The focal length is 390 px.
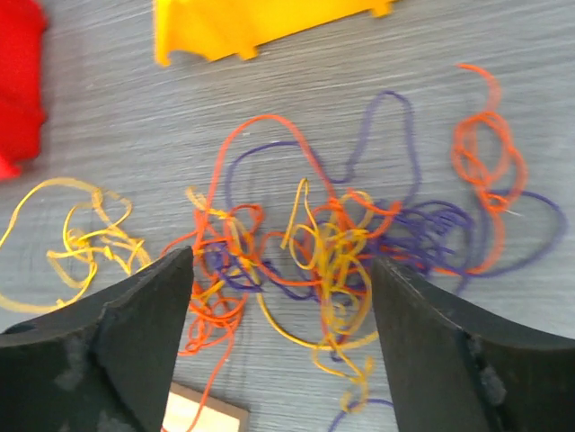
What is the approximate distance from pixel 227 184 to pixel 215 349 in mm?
106

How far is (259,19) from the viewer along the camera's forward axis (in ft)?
0.765

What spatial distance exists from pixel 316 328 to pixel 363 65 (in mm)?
162

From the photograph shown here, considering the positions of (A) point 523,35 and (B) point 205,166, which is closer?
(A) point 523,35

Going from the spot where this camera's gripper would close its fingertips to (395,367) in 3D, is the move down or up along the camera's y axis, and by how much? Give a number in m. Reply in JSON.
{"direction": "down", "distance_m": 0.028}

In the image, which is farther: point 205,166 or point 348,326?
point 205,166

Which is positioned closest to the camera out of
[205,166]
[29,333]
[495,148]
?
[29,333]

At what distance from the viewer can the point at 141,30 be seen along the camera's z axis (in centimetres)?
30.6

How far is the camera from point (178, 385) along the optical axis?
0.248m

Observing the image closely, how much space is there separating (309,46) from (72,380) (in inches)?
9.43

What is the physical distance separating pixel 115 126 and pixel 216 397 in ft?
0.693

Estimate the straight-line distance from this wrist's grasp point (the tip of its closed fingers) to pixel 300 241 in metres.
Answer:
0.088

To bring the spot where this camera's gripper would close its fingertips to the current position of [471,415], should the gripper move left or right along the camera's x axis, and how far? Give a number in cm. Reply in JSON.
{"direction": "right", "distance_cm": 3.6}

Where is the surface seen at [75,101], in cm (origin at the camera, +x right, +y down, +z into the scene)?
(-17.5, -9.5, 31.9)

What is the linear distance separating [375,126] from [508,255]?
3.98 inches

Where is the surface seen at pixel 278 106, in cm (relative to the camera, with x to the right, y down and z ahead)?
(-0.6, -7.2, 25.6)

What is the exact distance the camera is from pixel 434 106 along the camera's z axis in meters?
0.223

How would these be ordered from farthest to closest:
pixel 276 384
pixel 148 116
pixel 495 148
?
pixel 148 116 → pixel 276 384 → pixel 495 148

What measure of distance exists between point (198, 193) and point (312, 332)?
11.9 cm

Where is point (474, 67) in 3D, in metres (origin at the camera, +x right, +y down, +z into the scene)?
(0.106, -0.084, 0.218)

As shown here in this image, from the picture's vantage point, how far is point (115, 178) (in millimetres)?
292

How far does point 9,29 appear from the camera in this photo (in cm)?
30.8

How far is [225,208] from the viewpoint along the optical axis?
25.7 centimetres

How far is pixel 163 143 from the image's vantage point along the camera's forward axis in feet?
0.926

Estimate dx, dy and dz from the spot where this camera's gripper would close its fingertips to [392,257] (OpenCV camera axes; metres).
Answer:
(0.062, 0.006, 0.068)

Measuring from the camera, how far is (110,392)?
3.23 inches

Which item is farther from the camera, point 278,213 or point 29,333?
point 278,213
